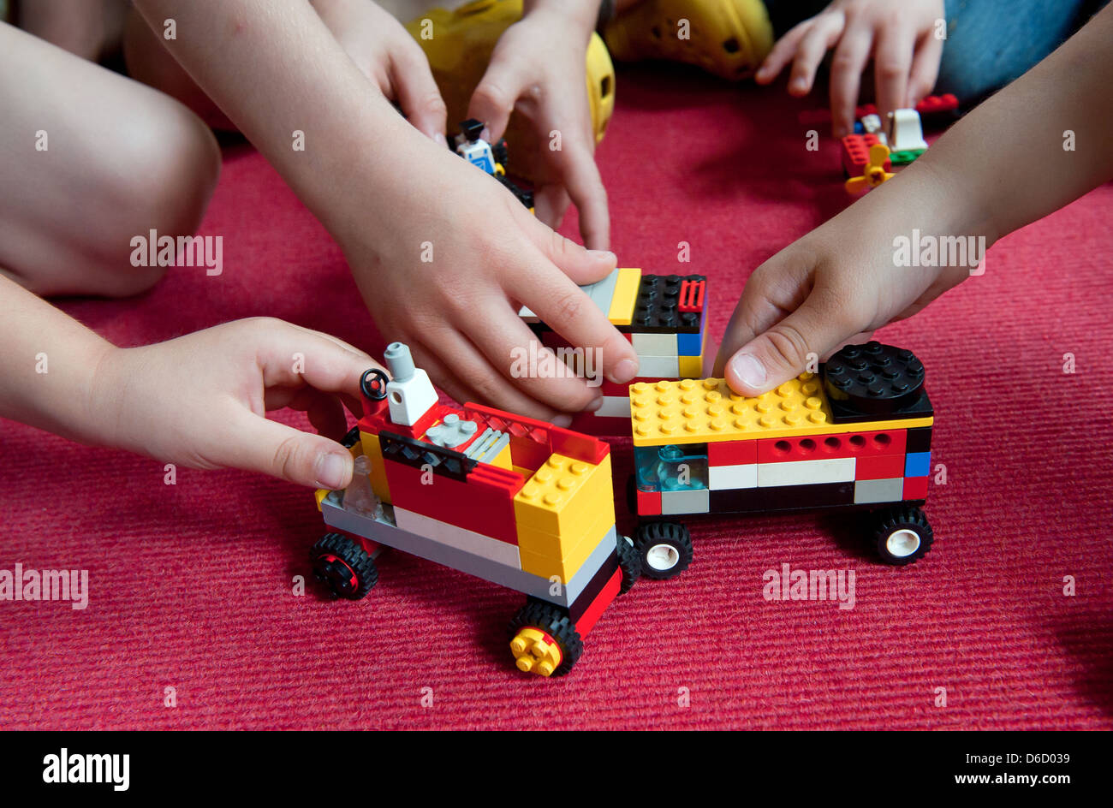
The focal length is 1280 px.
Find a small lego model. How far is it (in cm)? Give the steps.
Location: (479, 510)
Edge pixels: (349, 436), (627, 590)
Size in pixels = sqrt((627 - 349)^2 + (590 - 436)^2) = 318 px
True size ≈ 9.6 cm
Depth = focal length * true size / size in pixels = 1280 * 9.6 / 318 = 38.6 cm
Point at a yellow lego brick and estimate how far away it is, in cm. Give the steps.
Location: (737, 413)
Edge pixels: (630, 408), (931, 419)
Size in pixels = sqrt((931 - 630)^2 + (419 - 408)^2) = 301 px
True size ≈ 9.5 cm
Depth = focal length * true size / size in pixels = 1280 * 9.5 / 301 = 40.4 cm
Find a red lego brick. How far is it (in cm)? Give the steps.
Location: (540, 436)
Edge pixels: (464, 411), (604, 456)
Size in pixels = sqrt((604 - 464)^2 + (456 - 411)^2) = 147 px
True size ≈ 4.5 cm
Depth = focal length * true size / size in pixels = 1280 * 4.5 / 147 = 39.2 cm
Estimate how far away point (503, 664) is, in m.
0.396
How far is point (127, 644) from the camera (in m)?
0.418
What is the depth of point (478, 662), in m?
0.398
